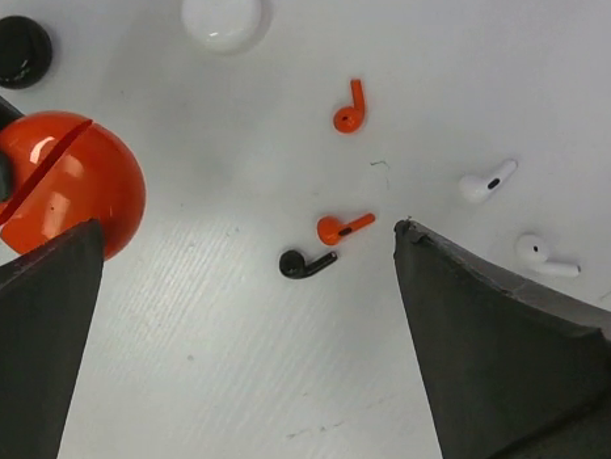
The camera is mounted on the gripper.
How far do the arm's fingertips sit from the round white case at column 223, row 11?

Around 18.9 cm.

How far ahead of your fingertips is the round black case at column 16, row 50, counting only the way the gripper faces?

Around 18.7 cm.

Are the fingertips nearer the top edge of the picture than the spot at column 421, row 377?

Yes.

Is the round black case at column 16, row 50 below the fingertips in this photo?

No.

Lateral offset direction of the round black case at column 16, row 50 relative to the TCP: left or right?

Left.

